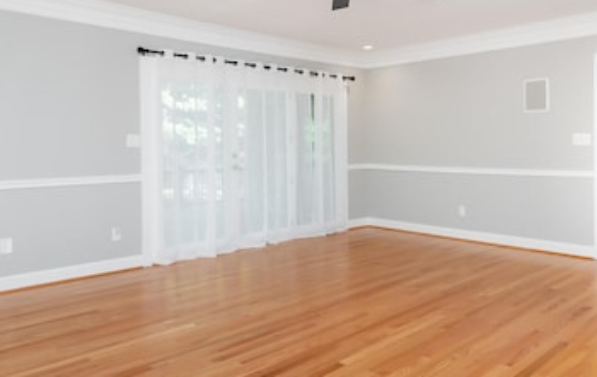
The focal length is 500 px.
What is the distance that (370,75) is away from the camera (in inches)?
297

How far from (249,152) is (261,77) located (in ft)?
3.10

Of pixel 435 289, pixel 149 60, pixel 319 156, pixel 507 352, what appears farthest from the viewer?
pixel 319 156

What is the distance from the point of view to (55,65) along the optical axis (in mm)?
4839

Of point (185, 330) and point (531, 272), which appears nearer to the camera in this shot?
point (185, 330)

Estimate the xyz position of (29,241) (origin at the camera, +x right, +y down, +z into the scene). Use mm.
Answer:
(-2412, 465, 4800)

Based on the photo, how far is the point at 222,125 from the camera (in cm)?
589

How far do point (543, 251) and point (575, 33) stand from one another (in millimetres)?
2483

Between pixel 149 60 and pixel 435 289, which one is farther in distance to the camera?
pixel 149 60

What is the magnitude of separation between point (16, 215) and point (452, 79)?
16.9ft

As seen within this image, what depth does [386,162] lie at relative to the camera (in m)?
7.44

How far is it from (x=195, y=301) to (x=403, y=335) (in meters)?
1.77

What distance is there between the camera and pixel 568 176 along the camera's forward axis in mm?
5406

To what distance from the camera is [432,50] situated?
658 cm

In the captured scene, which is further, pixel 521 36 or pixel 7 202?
pixel 521 36

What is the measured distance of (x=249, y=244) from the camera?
622 cm

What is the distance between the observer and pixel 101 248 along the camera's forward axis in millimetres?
5219

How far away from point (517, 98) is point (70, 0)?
4.90m

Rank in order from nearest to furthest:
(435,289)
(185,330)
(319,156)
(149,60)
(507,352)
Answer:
(507,352)
(185,330)
(435,289)
(149,60)
(319,156)

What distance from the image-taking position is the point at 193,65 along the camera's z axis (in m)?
5.64

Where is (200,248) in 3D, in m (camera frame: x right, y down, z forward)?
(-1.08, 0.65, 5.77)

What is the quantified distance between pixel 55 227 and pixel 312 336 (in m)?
2.92

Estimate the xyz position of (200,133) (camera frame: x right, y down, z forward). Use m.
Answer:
(-1.08, -0.62, 5.70)
